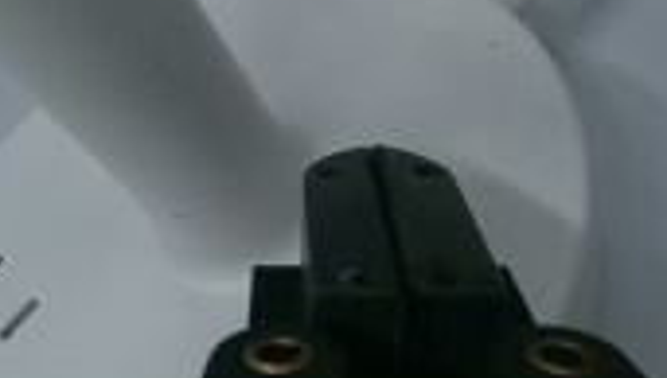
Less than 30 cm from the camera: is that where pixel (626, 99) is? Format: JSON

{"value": true}

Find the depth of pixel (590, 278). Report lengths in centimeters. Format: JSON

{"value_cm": 11.5}

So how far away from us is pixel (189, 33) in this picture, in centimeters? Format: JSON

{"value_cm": 9.4}

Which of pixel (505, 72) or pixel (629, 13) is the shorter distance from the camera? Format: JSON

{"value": "pixel (505, 72)"}

